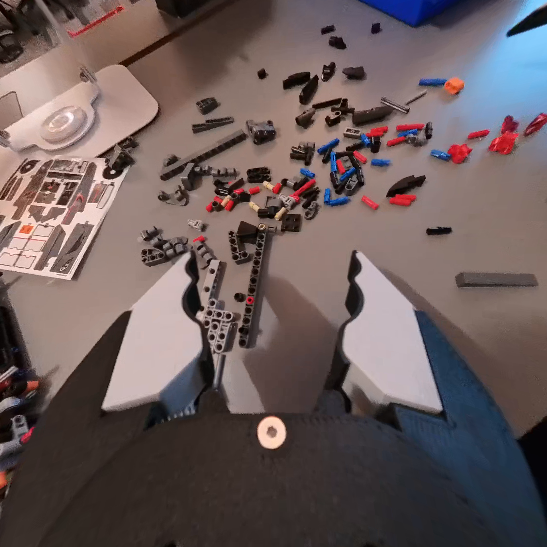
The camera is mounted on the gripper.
does the spot at <220, 12> sit further than 200 mm away from the lens
(Y/N) Y
Report the point-to-point distance between the spot at <270, 438> and the spot at <153, 171>. (in millimeters) Leave out the unit. 290
Distance from camera to the spot at <270, 438>: does it exceed 70 mm? (Y/N) N
The spot at <231, 368> to the spot at <42, 288>, how far? (in millimeters) Leave out the unit. 211
Looking at this photo, what's the depth of the spot at <492, 285>? (in millimeters) Leave out the unit. 160
